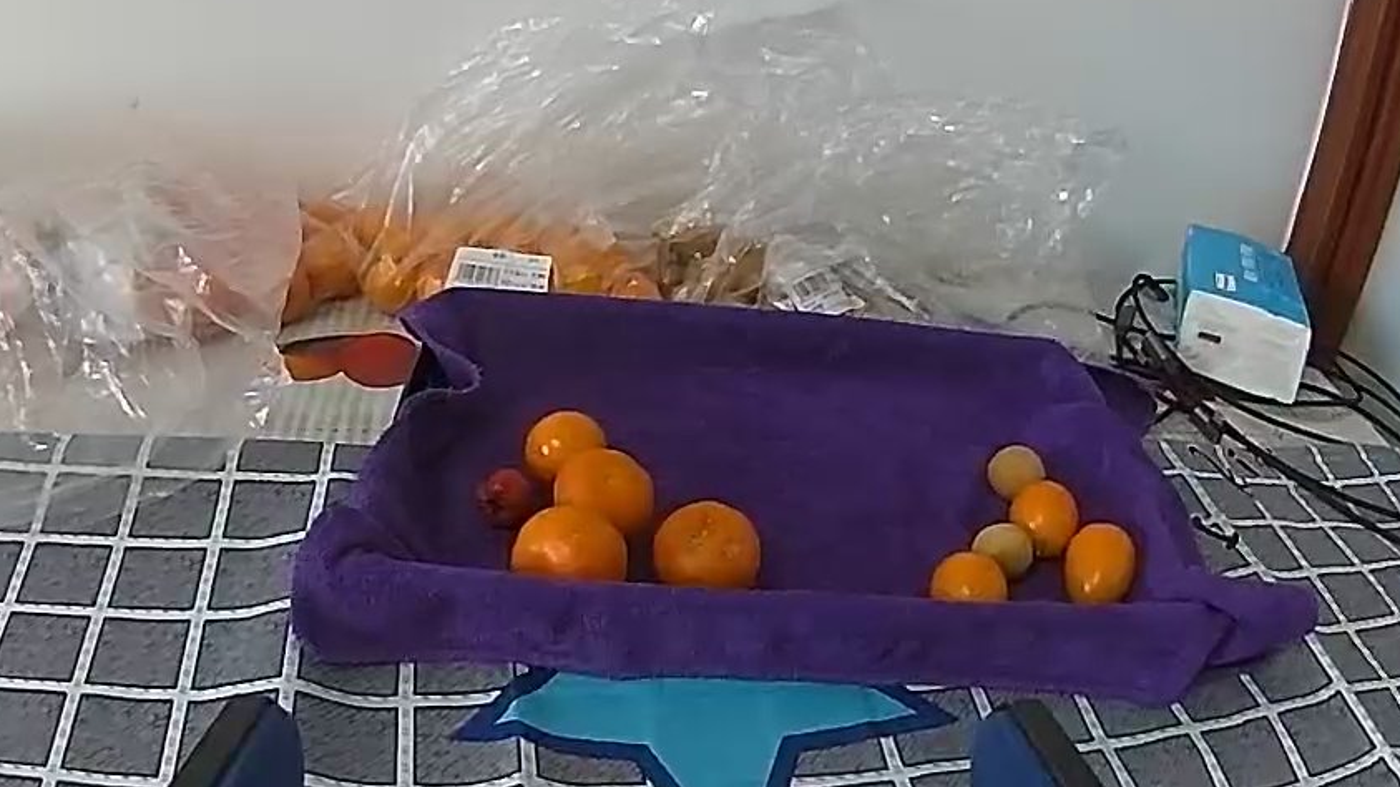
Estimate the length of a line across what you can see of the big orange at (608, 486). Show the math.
True size ≈ 4.0 cm
Edge pixels: (559, 464), (653, 506)
Size in the image = sqrt((653 - 559)^2 + (506 - 464)^2) = 103 px
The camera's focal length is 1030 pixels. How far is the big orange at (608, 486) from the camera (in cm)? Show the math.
Distance from the camera = focal length * true size / size in the image = 1030 * 4.0 / 103 = 40.0 cm
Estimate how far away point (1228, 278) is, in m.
0.58
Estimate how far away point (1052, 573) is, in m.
0.41
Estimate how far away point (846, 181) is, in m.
0.58
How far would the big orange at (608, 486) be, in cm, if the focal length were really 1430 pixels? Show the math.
Distance from the camera = focal length * true size / size in the image = 1430 * 4.0 / 103 = 55.5 cm
